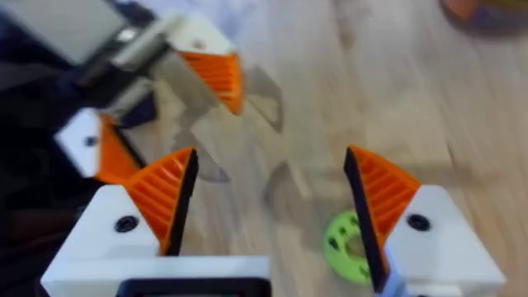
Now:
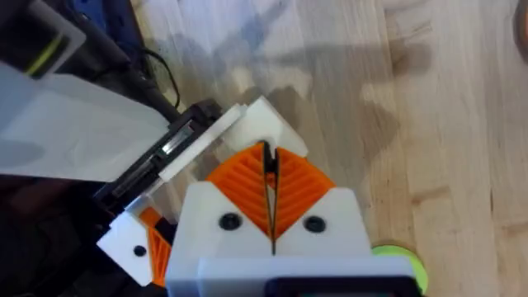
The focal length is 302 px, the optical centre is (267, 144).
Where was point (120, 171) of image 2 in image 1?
[79, 53]
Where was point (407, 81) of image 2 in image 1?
[350, 50]
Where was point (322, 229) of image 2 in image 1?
on the gripper
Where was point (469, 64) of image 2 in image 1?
[401, 30]
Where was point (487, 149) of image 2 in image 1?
[435, 102]
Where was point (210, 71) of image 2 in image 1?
hidden
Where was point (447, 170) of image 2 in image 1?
[401, 126]
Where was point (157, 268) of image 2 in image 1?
[105, 163]
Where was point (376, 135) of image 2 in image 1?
[331, 100]
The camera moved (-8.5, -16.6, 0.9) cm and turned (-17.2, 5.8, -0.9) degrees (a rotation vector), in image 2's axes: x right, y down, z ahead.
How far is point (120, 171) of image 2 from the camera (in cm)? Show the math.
Same point in image 1: (79, 53)
Lens distortion: small
With the camera's turn undone = (79, 53) rotated by (17.2, -5.8, 0.9) degrees = (-1, -77)
Shift in y = -77 − 171 = -248 px
Pixels from centre = -77 − 144 = -221 px
Depth = (focal length × move down − pixels from centre × move ahead) ÷ shift = (302 × (-16.6) − (-221) × 0.9) ÷ (-248) = (-5013.2 − (-198.9)) ÷ (-248) = -4814.3 ÷ (-248) = 19.4 cm
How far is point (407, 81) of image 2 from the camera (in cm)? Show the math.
Same point in image 1: (350, 50)
Lens distortion: small
With the camera's turn undone = (350, 50) rotated by (17.2, -5.8, 0.9) degrees = (330, -58)
Shift in y = -58 − 81 = -139 px
Pixels from centre = -58 − 144 = -202 px
Depth = (focal length × move down − pixels from centre × move ahead) ÷ shift = (302 × (-16.6) − (-202) × 0.9) ÷ (-139) = (-5013.2 − (-181.8)) ÷ (-139) = -4831.4 ÷ (-139) = 34.8 cm
